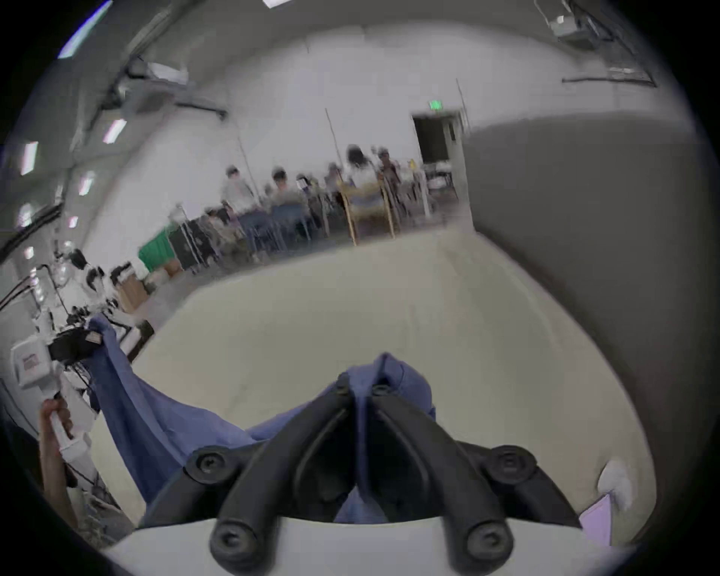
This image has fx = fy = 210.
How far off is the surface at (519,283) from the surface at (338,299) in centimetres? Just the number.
63.2
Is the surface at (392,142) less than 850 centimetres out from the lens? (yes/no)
yes
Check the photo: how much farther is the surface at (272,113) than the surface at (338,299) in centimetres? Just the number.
338.9
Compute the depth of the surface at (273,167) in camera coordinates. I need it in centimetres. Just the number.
500.5
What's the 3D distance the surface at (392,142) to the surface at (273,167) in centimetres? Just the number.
326.5
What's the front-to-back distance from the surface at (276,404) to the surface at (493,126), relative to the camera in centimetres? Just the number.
8.8
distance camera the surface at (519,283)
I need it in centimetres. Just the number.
57.0
